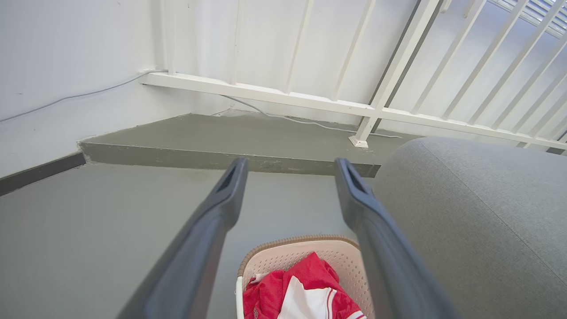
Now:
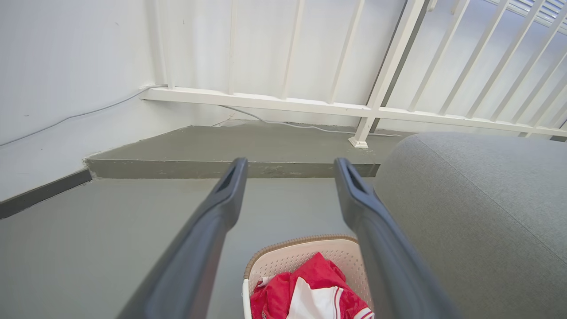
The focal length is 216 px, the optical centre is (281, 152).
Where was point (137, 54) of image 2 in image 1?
[138, 36]
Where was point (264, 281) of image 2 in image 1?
[257, 277]
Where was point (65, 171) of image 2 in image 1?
[58, 154]
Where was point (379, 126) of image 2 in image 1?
[380, 127]
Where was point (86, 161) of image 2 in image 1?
[80, 144]
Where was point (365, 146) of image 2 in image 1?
[365, 146]
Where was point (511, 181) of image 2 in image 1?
[512, 194]
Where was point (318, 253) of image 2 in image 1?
[313, 253]
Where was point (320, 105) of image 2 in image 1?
[323, 102]
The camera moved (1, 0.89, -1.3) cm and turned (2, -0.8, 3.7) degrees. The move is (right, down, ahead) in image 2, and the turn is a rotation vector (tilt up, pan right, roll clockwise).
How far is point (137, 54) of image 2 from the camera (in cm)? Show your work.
In image 1: (138, 36)
Lens distortion: small
With the camera's turn undone = (138, 36) rotated by (-2, 0.8, -3.7) degrees = (138, 56)
Shift in y = 56 − 54 = 2 px, too small to triangulate
Depth by eye ≈ 61.0 cm
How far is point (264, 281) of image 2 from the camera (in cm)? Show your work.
In image 1: (257, 277)
Lens distortion: small
With the camera's turn undone = (257, 277) rotated by (-2, 0.8, -3.7) degrees = (268, 288)
Shift in y = 288 − 281 = 7 px, too small to triangulate
Depth by eye ≈ 44.8 cm
